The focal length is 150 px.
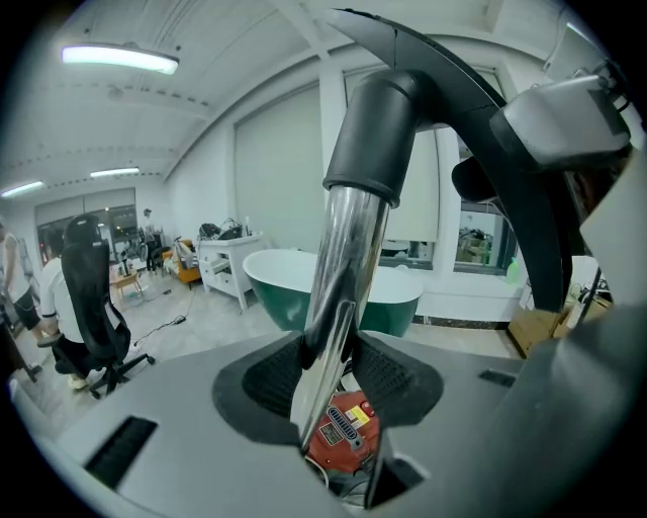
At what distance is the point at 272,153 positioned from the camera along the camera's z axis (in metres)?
1.604

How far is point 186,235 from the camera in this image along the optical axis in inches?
111.34

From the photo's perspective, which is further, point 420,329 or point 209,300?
point 209,300

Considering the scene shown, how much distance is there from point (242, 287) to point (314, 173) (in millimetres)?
1426

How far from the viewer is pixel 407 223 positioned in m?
1.230

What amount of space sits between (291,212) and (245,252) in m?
0.676

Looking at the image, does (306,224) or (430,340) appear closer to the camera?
(430,340)

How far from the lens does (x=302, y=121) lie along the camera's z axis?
4.450 ft

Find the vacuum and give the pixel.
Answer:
(325, 452)

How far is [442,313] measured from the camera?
1.105 m

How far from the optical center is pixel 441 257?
1.070 metres

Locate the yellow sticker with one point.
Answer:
(355, 417)

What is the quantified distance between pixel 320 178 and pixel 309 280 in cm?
101.9

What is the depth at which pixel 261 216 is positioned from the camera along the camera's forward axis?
74.52 inches

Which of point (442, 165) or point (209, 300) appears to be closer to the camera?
point (442, 165)

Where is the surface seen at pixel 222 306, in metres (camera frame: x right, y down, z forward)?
(-1.229, 0.581, 1.582)

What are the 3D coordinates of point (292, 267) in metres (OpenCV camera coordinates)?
(-0.298, 0.092, 1.349)

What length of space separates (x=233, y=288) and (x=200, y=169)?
2379 millimetres

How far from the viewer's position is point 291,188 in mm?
1619
